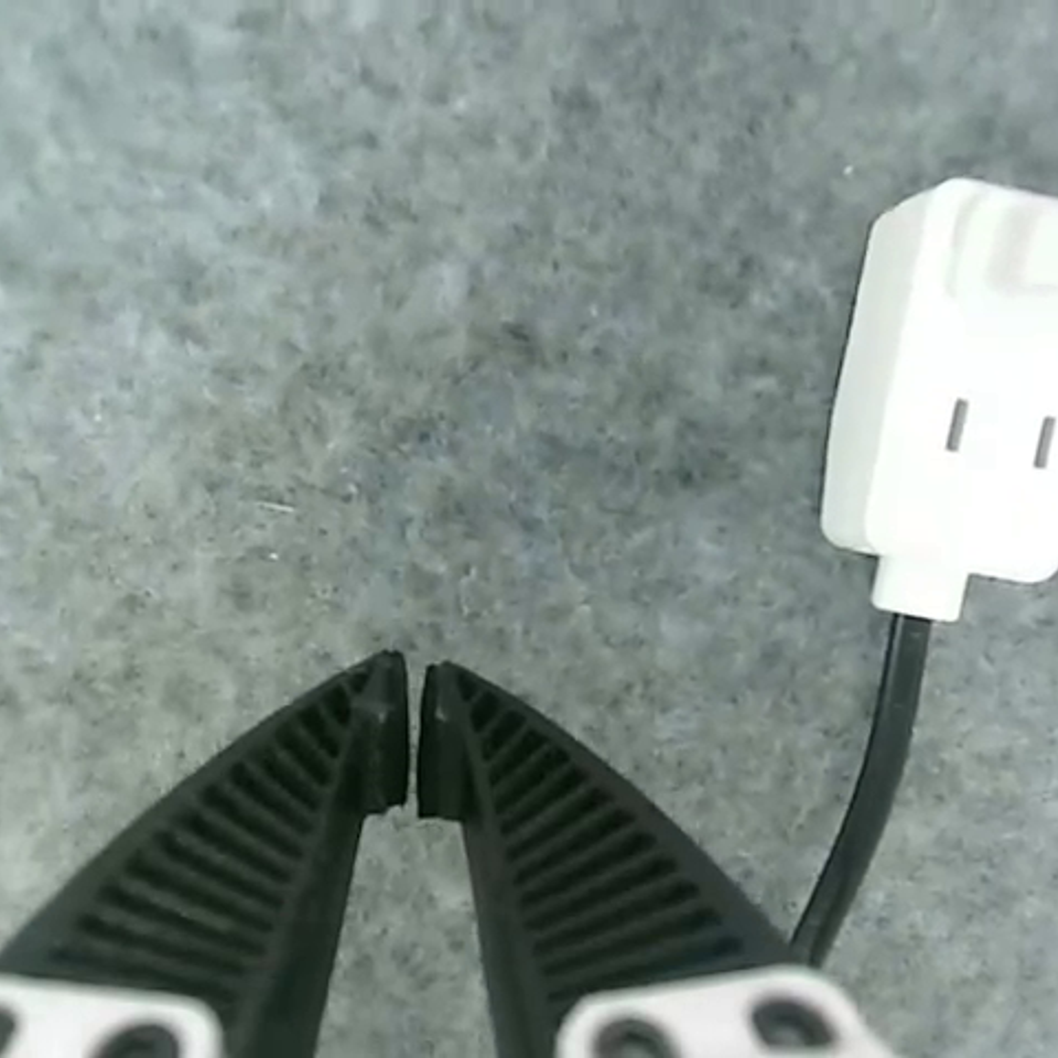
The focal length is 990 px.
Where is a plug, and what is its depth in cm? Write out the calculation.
Location: (1001, 296)
Edges: (949, 620), (1037, 195)
Size in pixels = sqrt((1037 - 949)**2 + (620 - 195)**2) = 434 px
Actual size ~ 5.6 cm
Distance from the camera = focal length * actual size / size in pixels = 990 * 5.6 / 434 = 12.8 cm
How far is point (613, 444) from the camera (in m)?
0.145
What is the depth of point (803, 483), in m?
0.147
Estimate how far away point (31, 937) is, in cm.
8.0
